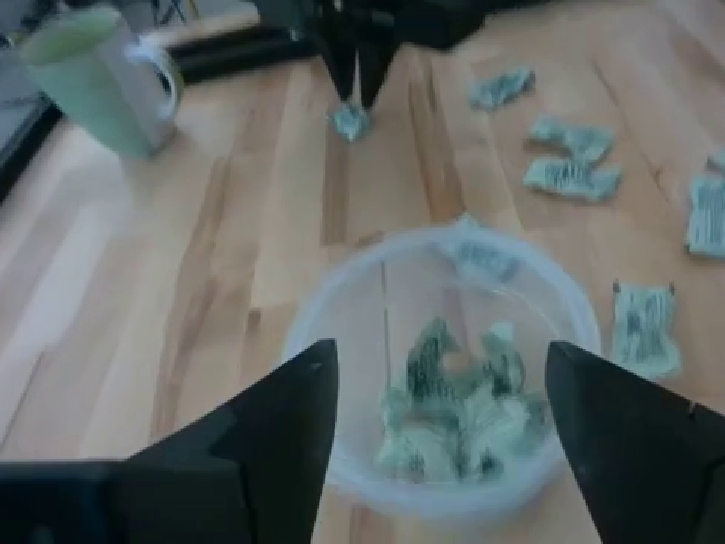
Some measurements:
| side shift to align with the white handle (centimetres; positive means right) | -22.1 |
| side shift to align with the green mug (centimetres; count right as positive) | -25.0 |
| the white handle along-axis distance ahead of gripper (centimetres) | 34.2 |
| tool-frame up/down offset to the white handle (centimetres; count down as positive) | -9.3 |
